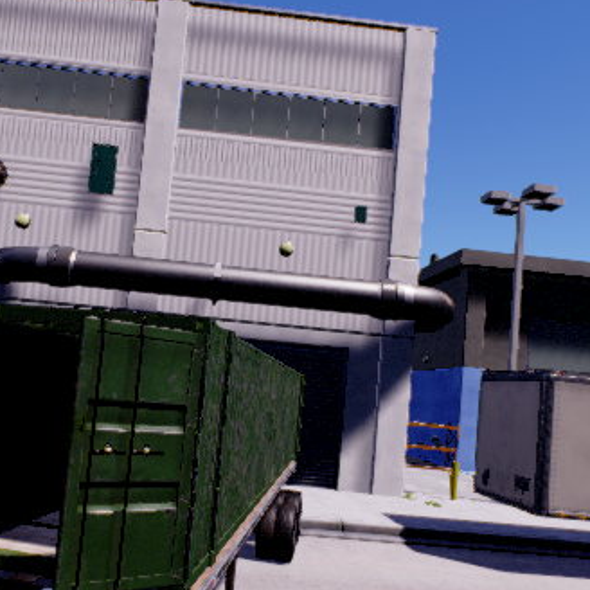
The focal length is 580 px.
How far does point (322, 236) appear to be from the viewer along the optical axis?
1878 cm

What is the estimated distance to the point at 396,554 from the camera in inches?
467

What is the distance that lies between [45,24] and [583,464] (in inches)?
751

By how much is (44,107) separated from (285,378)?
12891 millimetres

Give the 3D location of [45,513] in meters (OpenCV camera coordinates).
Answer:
(-2.63, 2.30, 5.59)

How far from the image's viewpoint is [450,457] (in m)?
29.2

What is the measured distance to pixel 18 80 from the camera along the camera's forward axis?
58.7ft

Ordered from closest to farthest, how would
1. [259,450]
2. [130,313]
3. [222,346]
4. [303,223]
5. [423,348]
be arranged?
1. [130,313]
2. [222,346]
3. [259,450]
4. [303,223]
5. [423,348]

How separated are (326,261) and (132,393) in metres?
15.0

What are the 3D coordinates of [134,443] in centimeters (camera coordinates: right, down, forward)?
(-116, 106, 393)

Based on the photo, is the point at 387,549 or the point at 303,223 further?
the point at 303,223

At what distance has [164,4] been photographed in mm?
18776

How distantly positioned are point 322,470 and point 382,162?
32.8 ft

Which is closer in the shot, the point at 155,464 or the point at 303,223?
the point at 155,464

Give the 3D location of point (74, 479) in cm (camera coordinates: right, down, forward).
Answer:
(-149, 124, 362)

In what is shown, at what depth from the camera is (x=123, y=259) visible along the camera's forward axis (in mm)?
16072

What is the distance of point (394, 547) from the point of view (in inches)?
490

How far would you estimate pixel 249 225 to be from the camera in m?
18.4

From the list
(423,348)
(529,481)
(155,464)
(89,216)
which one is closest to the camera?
(155,464)

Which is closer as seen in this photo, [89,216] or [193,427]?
[193,427]

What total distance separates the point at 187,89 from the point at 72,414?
1699 centimetres

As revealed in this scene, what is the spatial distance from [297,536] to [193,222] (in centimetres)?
1022

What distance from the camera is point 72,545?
11.7 feet
